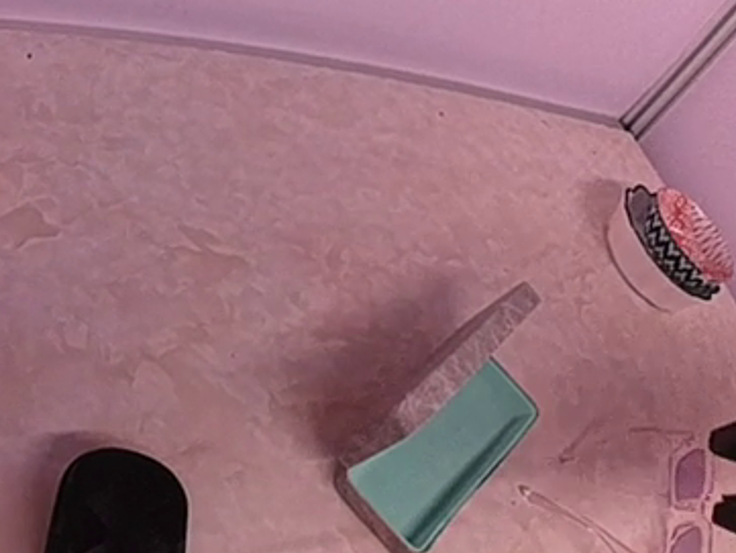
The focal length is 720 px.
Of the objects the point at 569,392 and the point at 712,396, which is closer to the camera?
the point at 569,392

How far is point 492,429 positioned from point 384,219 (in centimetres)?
18.1

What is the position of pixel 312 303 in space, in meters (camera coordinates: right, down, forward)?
(-0.036, 0.017, 0.467)

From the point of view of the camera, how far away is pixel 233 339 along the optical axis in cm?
41.9

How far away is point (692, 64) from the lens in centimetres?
89.7

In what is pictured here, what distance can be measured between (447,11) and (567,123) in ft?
0.76

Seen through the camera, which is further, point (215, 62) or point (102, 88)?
point (215, 62)

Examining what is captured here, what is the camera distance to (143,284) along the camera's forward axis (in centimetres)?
40.9

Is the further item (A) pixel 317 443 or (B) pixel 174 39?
(B) pixel 174 39

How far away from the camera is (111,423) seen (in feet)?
1.15

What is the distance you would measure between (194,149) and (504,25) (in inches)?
15.97

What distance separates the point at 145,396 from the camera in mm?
368

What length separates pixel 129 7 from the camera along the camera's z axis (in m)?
0.55

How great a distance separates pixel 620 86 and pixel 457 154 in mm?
383

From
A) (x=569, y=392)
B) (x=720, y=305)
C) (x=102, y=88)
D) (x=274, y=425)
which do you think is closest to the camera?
(x=274, y=425)

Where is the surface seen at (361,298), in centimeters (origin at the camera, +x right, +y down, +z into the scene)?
(-0.4, 1.5, 49.2)

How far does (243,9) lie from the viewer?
601mm

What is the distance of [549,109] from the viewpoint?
877 mm

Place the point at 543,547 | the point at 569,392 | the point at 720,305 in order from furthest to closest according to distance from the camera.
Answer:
1. the point at 720,305
2. the point at 569,392
3. the point at 543,547

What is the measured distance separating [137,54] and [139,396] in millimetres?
296

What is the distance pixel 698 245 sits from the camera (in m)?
0.68

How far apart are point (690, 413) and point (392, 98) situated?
405 millimetres

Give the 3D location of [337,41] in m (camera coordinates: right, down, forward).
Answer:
(-0.026, -0.227, 0.675)
